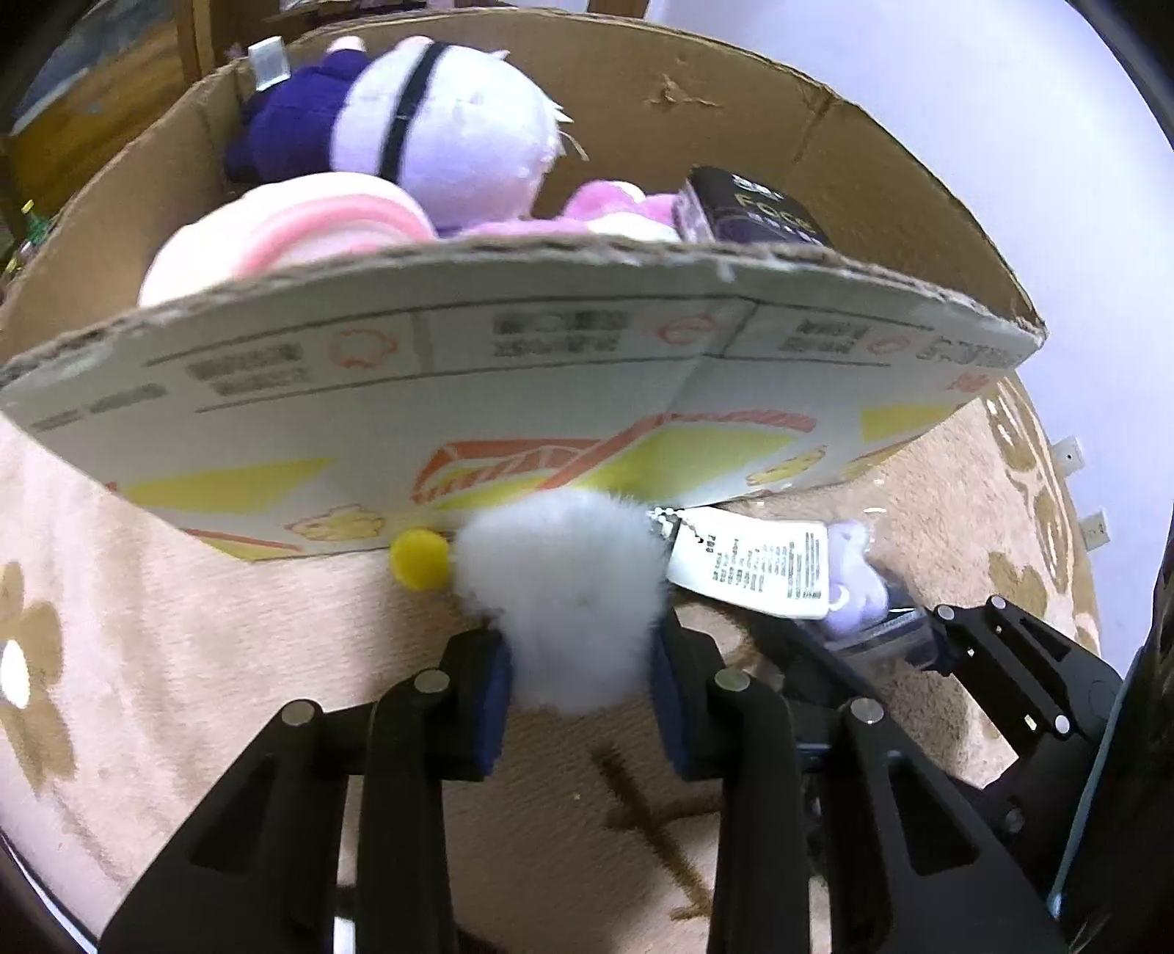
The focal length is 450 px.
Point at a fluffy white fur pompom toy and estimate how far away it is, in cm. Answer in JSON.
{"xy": [564, 568], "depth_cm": 9.5}
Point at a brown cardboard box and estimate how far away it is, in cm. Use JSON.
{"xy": [658, 372], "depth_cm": 6.0}
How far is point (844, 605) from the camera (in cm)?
12.4
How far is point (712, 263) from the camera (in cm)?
4.0
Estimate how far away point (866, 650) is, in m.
0.120
